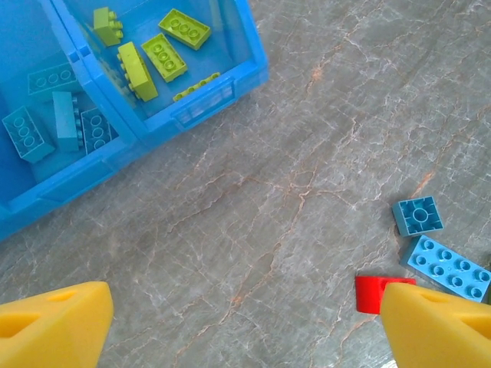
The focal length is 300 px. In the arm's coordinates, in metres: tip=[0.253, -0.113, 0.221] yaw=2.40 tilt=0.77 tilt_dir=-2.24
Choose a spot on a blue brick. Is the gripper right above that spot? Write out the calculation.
Blue brick: at (28, 134)
Going straight down, the gripper lands at: (265, 287)
Gap right in the image: about -0.270 m
Gap up in the image: about 0.170 m
Image right, in the arm's axes = (cos(yaw), sin(yaw)) = (cos(2.40), sin(2.40)) = (-0.737, 0.675)
Image up, in the arm's axes = (-sin(yaw), cos(yaw)) = (-0.675, -0.737)
Move = gap right * image right + gap up * image up = -0.270 * (-0.737, 0.675) + 0.170 * (-0.675, -0.737) = (0.084, -0.308) m
Target = tip + move = (0.253, -0.113) + (0.084, -0.308) = (0.337, -0.421) m
Distance to move = sqrt(0.084^2 + (-0.308)^2) = 0.319 m
Lined up (within 0.02 m)? 0.319 >= 0.02, so no
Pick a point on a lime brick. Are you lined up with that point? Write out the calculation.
Lime brick: at (164, 57)
Going straight down, the gripper lands at: (265, 287)
Gap right in the image: about -0.117 m
Gap up in the image: about 0.276 m
Image right, in the arm's axes = (cos(yaw), sin(yaw)) = (cos(2.40), sin(2.40)) = (-0.737, 0.675)
Image up, in the arm's axes = (-sin(yaw), cos(yaw)) = (-0.675, -0.737)
Move = gap right * image right + gap up * image up = -0.117 * (-0.737, 0.675) + 0.276 * (-0.675, -0.737) = (-0.100, -0.282) m
Target = tip + move = (0.253, -0.113) + (-0.100, -0.282) = (0.153, -0.395) m
Distance to move = sqrt((-0.100)^2 + (-0.282)^2) = 0.299 m
Lined up (within 0.02 m)? 0.299 >= 0.02, so no
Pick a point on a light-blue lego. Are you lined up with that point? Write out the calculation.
Light-blue lego: at (461, 276)
Going straight down, the gripper lands at: (265, 287)
Gap right in the image: about 0.173 m
Gap up in the image: about 0.008 m
Image right, in the arm's axes = (cos(yaw), sin(yaw)) = (cos(2.40), sin(2.40)) = (-0.737, 0.675)
Image up, in the arm's axes = (-sin(yaw), cos(yaw)) = (-0.675, -0.737)
Move = gap right * image right + gap up * image up = 0.173 * (-0.737, 0.675) + 0.008 * (-0.675, -0.737) = (-0.133, 0.111) m
Target = tip + move = (0.253, -0.113) + (-0.133, 0.111) = (0.120, -0.002) m
Distance to move = sqrt((-0.133)^2 + 0.111^2) = 0.173 m
Lined up (within 0.02 m)? 0.173 >= 0.02, so no
